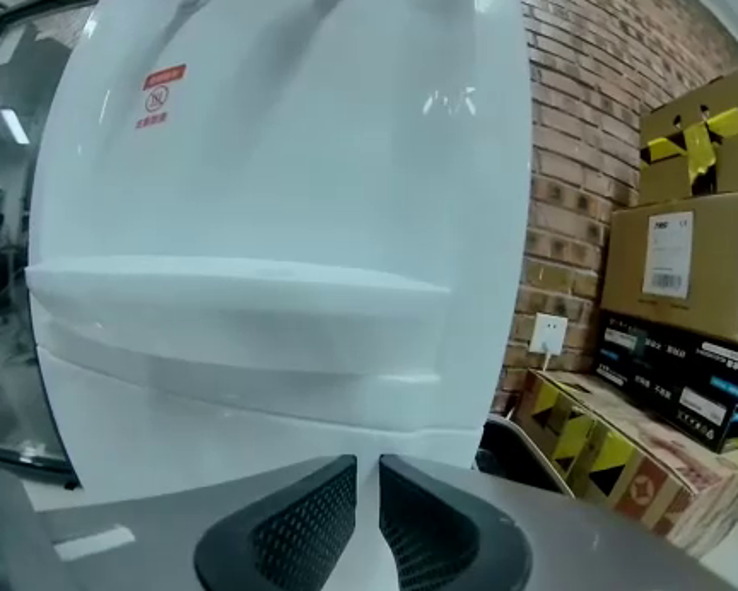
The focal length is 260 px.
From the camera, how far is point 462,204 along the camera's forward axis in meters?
0.098

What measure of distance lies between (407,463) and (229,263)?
123mm

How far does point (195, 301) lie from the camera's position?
0.328ft

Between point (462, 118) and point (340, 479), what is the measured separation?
15.5 cm

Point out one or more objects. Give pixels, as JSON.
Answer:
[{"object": "red brick wall", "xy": [588, 105]}, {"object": "tall white plastic water dispenser", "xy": [277, 156]}]

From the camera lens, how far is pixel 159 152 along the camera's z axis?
11.9 cm

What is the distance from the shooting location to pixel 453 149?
99mm

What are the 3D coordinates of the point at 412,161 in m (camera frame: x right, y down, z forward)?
(0.019, -0.059, 0.108)

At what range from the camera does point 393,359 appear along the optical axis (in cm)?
9.3

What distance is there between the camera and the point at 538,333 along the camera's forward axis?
20.11 inches

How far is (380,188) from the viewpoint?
114 mm

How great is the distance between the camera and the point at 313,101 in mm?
114

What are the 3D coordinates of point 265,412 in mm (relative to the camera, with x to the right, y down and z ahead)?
(-47, 52, 104)

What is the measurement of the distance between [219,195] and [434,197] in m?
0.105

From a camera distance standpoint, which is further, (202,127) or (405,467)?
(202,127)

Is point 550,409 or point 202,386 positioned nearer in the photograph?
point 202,386

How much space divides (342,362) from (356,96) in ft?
0.414
